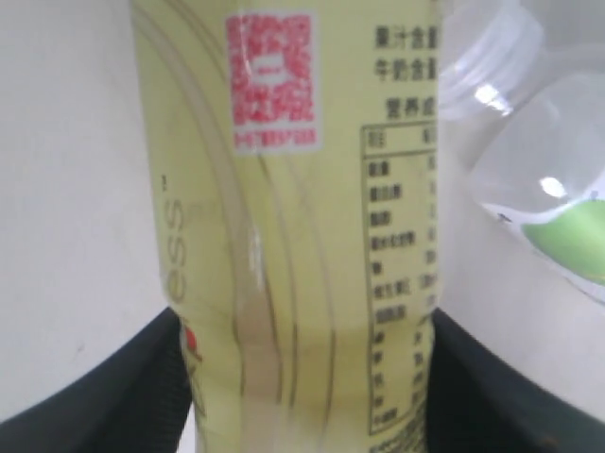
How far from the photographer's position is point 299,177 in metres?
0.074

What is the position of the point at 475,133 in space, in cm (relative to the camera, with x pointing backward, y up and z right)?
(-19.7, 3.2, 7.3)

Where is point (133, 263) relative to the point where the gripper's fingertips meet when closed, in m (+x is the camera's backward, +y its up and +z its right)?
(-0.058, 0.011, -0.063)

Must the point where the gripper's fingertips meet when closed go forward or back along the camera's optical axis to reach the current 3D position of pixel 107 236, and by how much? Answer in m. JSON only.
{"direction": "forward", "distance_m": 0.054}

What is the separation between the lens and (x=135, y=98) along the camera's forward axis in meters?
0.166

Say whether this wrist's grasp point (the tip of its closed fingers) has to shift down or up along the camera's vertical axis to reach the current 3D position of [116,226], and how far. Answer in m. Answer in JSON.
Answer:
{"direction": "up", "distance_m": 0.025}

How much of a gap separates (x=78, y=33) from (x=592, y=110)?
17.0 cm

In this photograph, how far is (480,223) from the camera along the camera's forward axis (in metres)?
0.210

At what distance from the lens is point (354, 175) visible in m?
0.075

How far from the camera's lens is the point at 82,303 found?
0.176m

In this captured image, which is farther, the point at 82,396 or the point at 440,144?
the point at 440,144

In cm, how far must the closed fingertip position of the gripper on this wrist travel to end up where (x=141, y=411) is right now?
4.7

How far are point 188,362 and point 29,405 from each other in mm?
130

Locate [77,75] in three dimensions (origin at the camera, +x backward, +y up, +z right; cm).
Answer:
(-16.1, 4.5, -7.7)

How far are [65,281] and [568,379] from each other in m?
0.243

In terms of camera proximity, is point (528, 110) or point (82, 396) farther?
point (528, 110)

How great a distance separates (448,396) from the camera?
0.302 ft

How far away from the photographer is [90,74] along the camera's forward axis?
162 millimetres

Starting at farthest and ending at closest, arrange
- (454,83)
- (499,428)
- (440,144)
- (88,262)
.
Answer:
(440,144) → (88,262) → (454,83) → (499,428)

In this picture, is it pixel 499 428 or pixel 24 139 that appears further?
pixel 24 139

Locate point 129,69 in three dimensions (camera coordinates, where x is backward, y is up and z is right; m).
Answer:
(-0.164, 0.049, -0.060)

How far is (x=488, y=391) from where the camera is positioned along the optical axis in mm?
78

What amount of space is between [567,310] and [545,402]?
185 millimetres

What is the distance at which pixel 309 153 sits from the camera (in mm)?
73

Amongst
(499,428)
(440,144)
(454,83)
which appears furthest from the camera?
(440,144)

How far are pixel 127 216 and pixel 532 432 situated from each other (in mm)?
148
